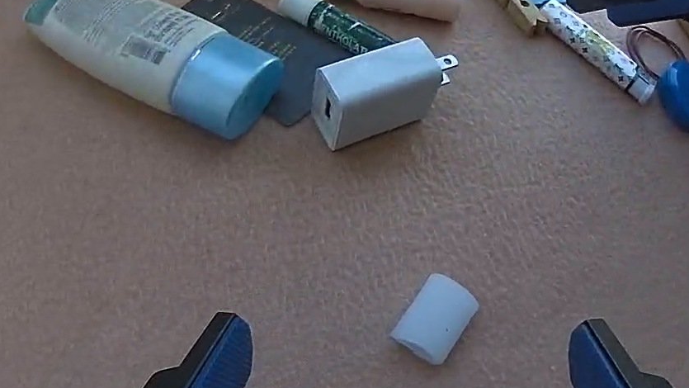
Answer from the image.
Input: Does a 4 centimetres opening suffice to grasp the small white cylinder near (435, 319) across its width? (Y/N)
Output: Y
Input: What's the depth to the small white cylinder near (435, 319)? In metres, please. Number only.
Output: 0.175
